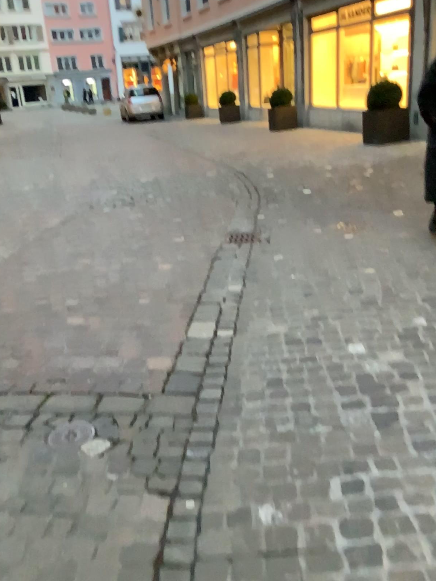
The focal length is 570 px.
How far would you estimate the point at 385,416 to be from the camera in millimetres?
2162

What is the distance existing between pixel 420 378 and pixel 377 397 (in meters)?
0.24

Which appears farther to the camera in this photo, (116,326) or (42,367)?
(116,326)

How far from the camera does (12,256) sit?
4.78m

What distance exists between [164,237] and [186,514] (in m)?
3.34

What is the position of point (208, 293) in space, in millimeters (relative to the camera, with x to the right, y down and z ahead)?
(-60, 23, 3625)

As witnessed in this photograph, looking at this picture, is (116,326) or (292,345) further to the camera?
(116,326)

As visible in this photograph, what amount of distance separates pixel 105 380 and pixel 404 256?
93.6 inches

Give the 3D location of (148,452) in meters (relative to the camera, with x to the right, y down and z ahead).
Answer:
(-0.26, 0.60, 2.12)

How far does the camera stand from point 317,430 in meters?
2.14

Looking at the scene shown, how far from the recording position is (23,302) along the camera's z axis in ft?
12.1

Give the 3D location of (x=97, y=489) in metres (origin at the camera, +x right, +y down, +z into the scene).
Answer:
(-0.40, 0.67, 1.92)

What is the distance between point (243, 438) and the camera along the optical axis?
2.15 m

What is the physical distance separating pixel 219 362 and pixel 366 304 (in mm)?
998

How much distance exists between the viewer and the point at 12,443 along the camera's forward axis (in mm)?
2198

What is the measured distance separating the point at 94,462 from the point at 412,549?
3.61ft

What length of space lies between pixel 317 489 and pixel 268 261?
96.4 inches

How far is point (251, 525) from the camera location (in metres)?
1.72

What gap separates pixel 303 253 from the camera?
423cm

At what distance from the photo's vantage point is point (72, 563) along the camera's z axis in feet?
5.31
